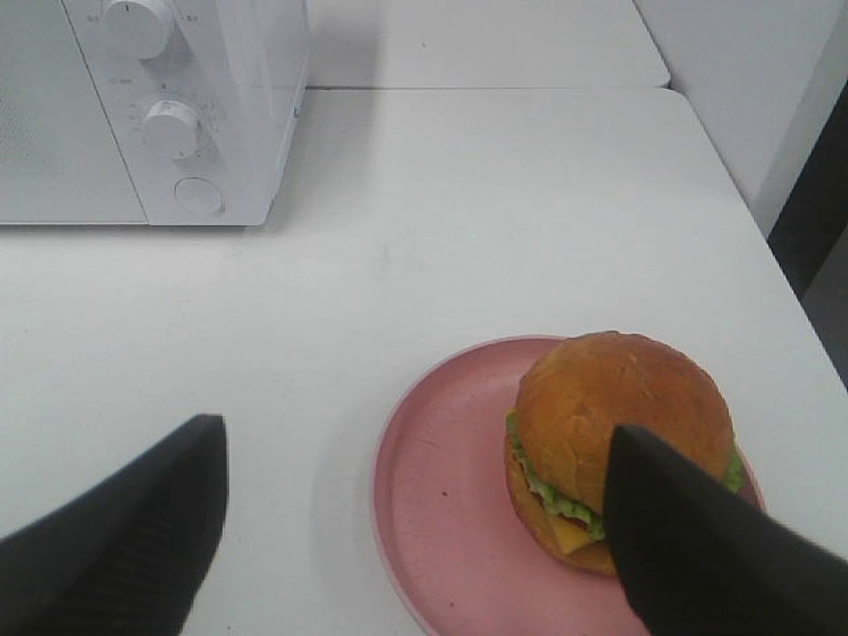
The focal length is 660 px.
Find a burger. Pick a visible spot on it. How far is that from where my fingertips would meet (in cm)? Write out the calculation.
Where the fingertips would meet: at (425, 465), depth ~ 12.0 cm
Burger: at (612, 399), depth ~ 30.1 cm
Forward = object depth - fingertip depth = 30.1 - 12.0 = 18.1 cm
Right of the fingertips ~ 8.5 cm
Down from the fingertips ~ 1.7 cm
Straight-line distance = sqrt(forward**2 + right**2 + down**2) = sqrt(18.1**2 + 8.5**2 + 1.7**2) = 20.1 cm
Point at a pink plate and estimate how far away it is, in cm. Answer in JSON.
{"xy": [437, 510], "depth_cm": 36.9}
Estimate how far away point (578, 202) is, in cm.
56.0
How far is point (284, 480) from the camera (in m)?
0.382
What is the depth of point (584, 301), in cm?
47.8
